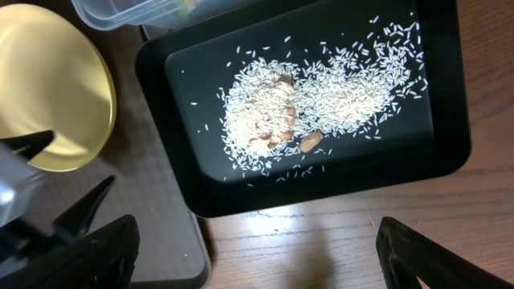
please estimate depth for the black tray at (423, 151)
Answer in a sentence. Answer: The estimated depth of the black tray from the camera is 259 mm.
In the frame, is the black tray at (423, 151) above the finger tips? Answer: Yes.
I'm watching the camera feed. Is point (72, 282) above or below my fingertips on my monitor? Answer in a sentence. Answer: In the image, point (72, 282) is below the fingertips.
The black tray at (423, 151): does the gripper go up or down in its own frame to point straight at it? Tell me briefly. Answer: You'd move down.
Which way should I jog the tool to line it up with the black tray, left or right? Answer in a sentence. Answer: Horizontally, the black tray is offset from the gripper to the right.
